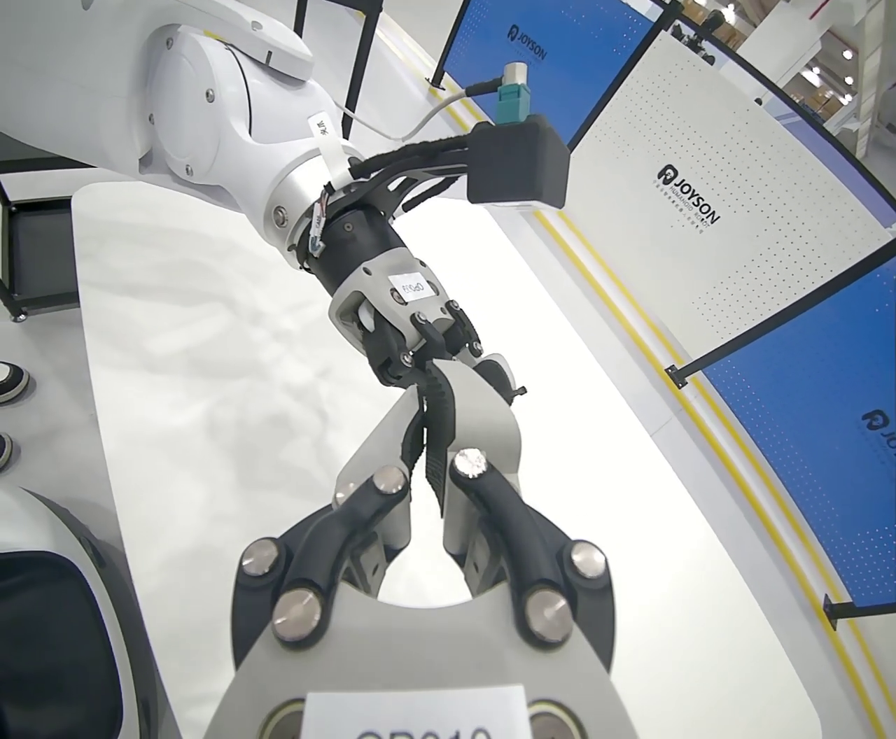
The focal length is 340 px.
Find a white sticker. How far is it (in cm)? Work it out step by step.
Pixel: (474, 712)
Edges: (304, 712), (528, 712)
Size in the image = 528 - 304 = 224 px
Real size: about 3.4 cm
Distance from the camera = focal length * real size / size in the image = 340 * 3.4 / 224 = 5.2 cm
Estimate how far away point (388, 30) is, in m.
2.551
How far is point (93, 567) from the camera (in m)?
0.382
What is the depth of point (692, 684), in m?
0.324
